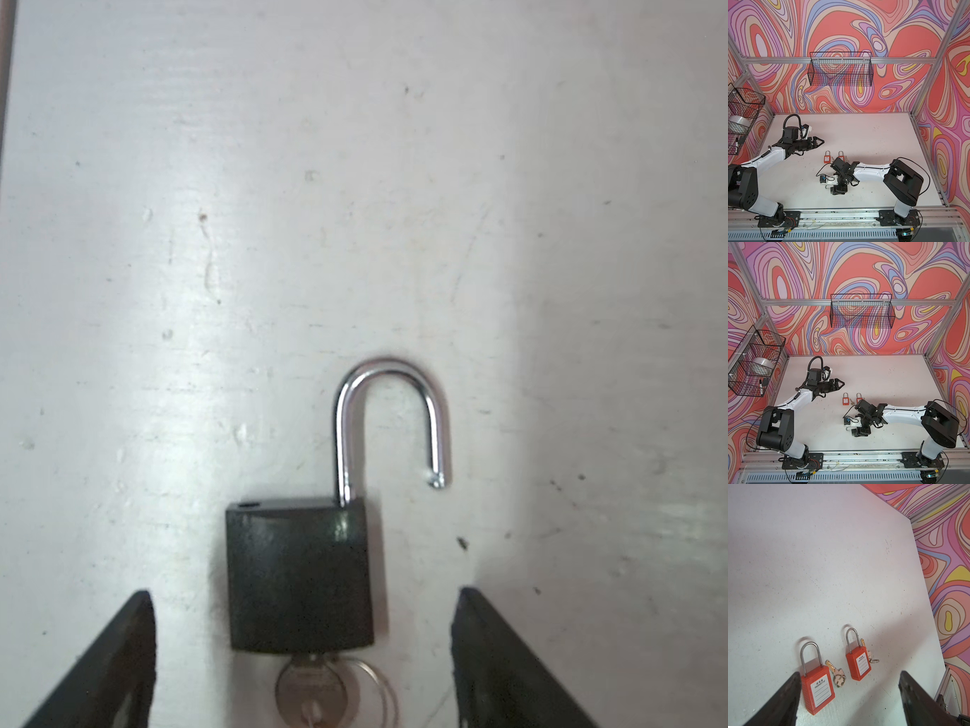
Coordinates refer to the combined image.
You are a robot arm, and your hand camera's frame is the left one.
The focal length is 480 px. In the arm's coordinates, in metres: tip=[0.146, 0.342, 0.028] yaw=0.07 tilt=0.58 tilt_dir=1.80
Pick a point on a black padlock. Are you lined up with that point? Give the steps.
Black padlock: at (299, 584)
Where the gripper would land: (295, 598)
Error right in the image ~ 0.001 m
Error up in the image ~ 0.003 m
Image right, in the arm's axes = (cos(yaw), sin(yaw)) = (cos(0.07), sin(0.07)) = (0.998, 0.070)
Image up, in the arm's axes = (-sin(yaw), cos(yaw)) = (-0.070, 0.998)
Move = error right * image right + error up * image up = 0.001 * (0.998, 0.070) + 0.003 * (-0.070, 0.998) = (0.001, 0.003) m
New position = tip + move = (0.146, 0.342) + (0.001, 0.003) = (0.147, 0.345) m
Distance to move = sqrt(0.001**2 + 0.003**2) = 0.003 m
Lined up (within 0.02 m)? 0.003 < 0.02, so yes
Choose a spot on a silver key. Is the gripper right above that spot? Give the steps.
Silver key: at (310, 704)
Where the gripper would land: (295, 598)
Error right in the image ~ 0.003 m
Error up in the image ~ -0.026 m
Image right, in the arm's axes = (cos(yaw), sin(yaw)) = (cos(0.07), sin(0.07)) = (0.998, 0.070)
Image up, in the arm's axes = (-sin(yaw), cos(yaw)) = (-0.070, 0.998)
Move = error right * image right + error up * image up = 0.003 * (0.998, 0.070) + (-0.026) * (-0.070, 0.998) = (0.005, -0.026) m
New position = tip + move = (0.146, 0.342) + (0.005, -0.026) = (0.151, 0.316) m
Distance to move = sqrt(0.005**2 + (-0.026)**2) = 0.026 m
Lined up (within 0.02 m)? 0.026 >= 0.02, so no
